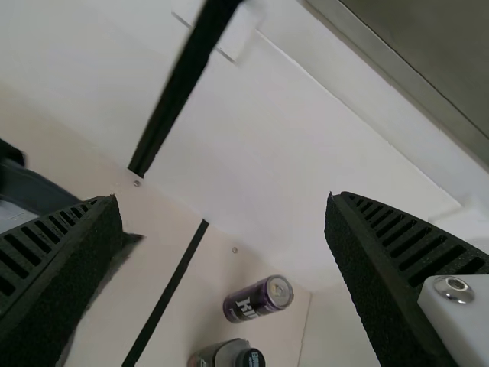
> Checking: how far is the purple can at (x=270, y=294) from my camera right now? No need to be exact. Don't use digits.
Four hundred eighty-eight millimetres
> The purple can at (x=270, y=294): how wide? No need to be exact. Don't use digits.
Fifty-one millimetres
